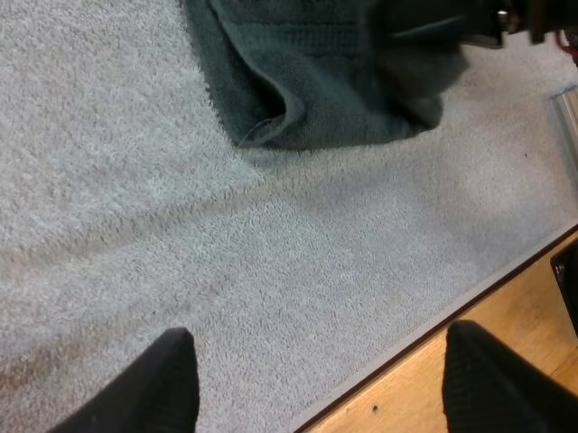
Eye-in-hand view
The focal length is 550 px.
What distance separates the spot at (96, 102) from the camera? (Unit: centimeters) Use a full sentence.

Along the camera's viewing axis, the spot at (96, 102) is 28.7 cm out.

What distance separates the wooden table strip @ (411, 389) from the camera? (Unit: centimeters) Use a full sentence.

Along the camera's viewing axis, the wooden table strip @ (411, 389) is 36.3 cm out.

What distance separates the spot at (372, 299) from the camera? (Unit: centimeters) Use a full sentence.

Along the camera's viewing axis, the spot at (372, 299) is 36.7 cm out.

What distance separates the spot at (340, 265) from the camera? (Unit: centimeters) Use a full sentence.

Along the camera's viewing axis, the spot at (340, 265) is 35.7 cm out.

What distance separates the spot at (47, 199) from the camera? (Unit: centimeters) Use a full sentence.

Along the camera's viewing axis, the spot at (47, 199) is 26.4 cm out.

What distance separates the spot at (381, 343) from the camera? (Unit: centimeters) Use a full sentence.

Along the camera's viewing axis, the spot at (381, 343) is 36.5 cm out.

